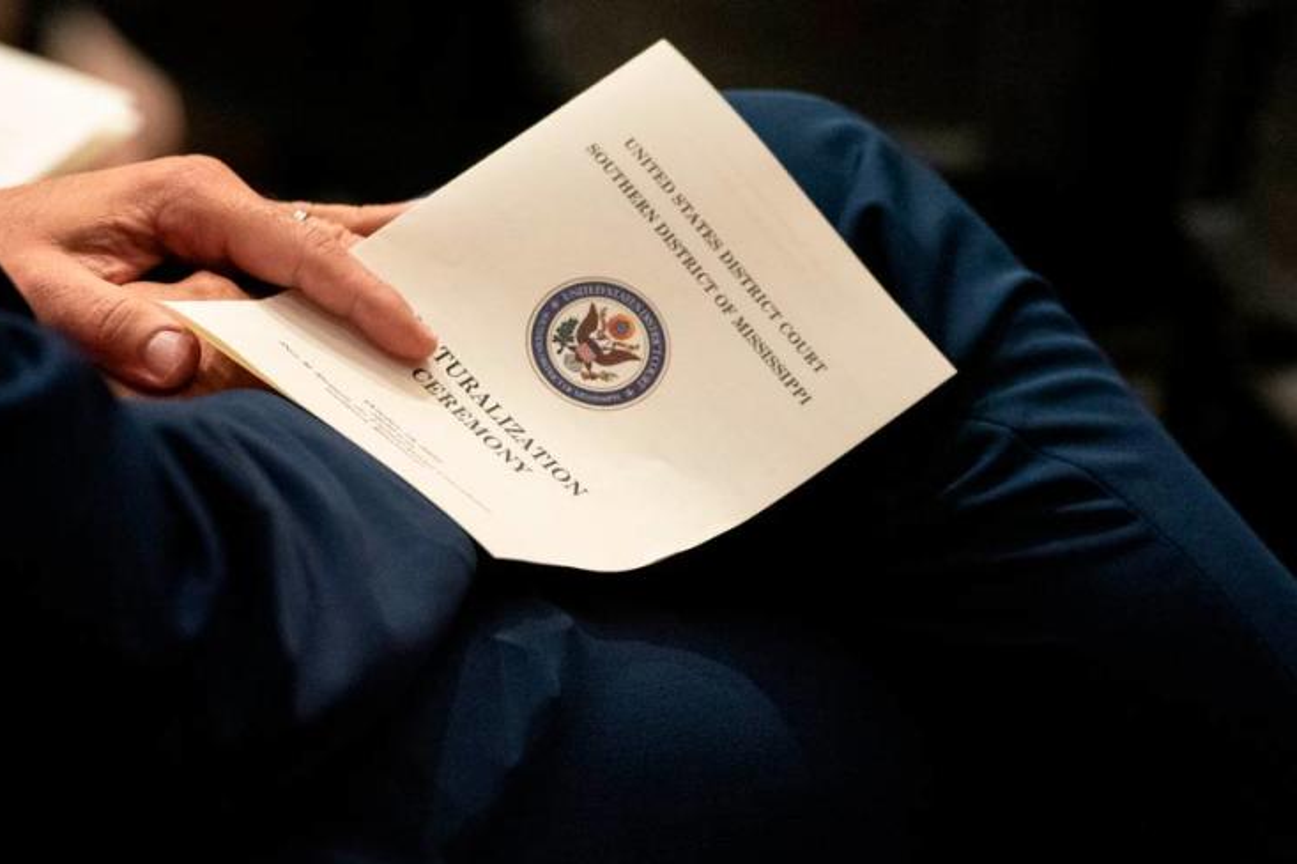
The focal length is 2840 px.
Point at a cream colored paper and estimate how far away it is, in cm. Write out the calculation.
Pixel: (639, 245)
Opposite edges: (188, 319), (894, 303)
Size in the image = √((894 - 188)² + (319 - 303)²) = 706 px
Physical size ≈ 20.5 cm
Distance from the camera = focal length · physical size / size in the image = 2840 · 20.5 / 706 = 82.5 cm
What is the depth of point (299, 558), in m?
0.717
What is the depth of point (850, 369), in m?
0.822
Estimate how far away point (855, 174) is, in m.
0.865
